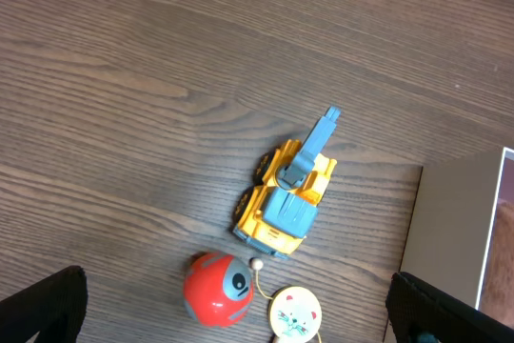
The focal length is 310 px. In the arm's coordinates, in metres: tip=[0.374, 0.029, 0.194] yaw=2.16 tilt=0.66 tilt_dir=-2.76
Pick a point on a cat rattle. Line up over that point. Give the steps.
Cat rattle: at (293, 313)
Where the gripper would land: (202, 246)
Gap right in the picture ≈ 0.084 m
Gap up in the picture ≈ -0.060 m
Picture right, in the arm's axes = (cos(yaw), sin(yaw)) = (cos(2.16), sin(2.16)) = (-0.556, 0.831)
Picture up, in the arm's axes = (-sin(yaw), cos(yaw)) = (-0.831, -0.556)
Move = gap right × picture right + gap up × picture up = 0.084 × (-0.556, 0.831) + (-0.060) × (-0.831, -0.556) = (0.003, 0.103) m
Target = tip + move = (0.374, 0.029) + (0.003, 0.103) = (0.377, 0.132) m
Length of the move = √(0.003² + 0.103²) = 0.103 m
Already lined up (within 0.02 m)? 0.103 ≥ 0.02, so no
